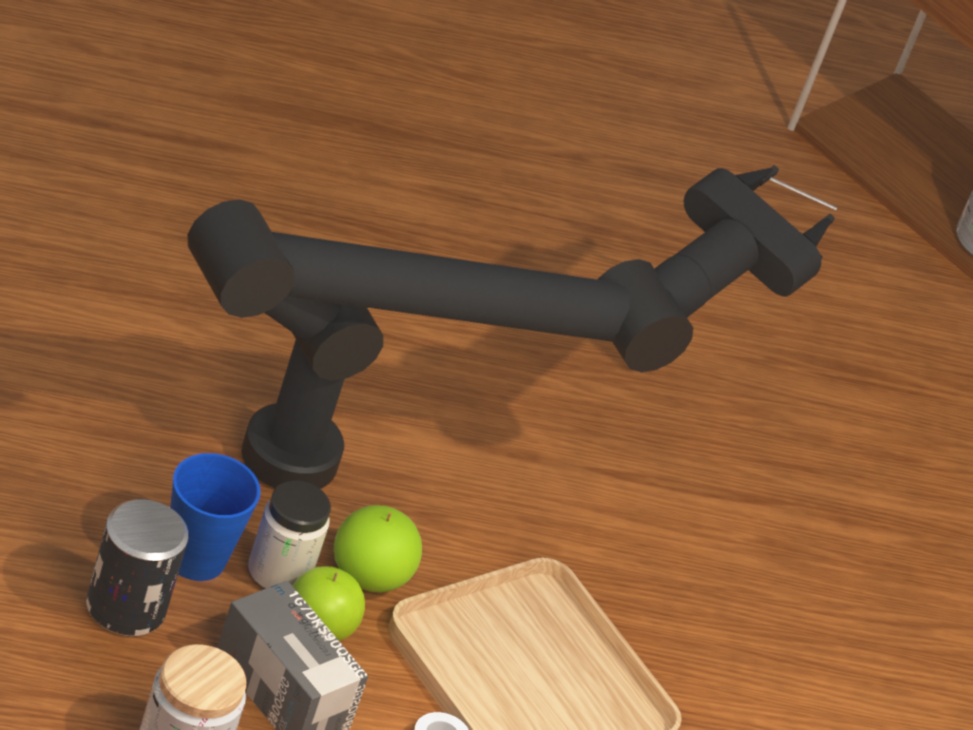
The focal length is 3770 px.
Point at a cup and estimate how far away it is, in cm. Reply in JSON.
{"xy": [212, 510], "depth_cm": 350.2}
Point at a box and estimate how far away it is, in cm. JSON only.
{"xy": [292, 662], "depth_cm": 334.0}
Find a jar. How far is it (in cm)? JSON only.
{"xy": [290, 533], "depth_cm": 344.3}
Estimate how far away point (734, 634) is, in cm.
361.2
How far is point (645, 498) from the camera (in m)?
3.72
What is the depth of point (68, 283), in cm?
373.0
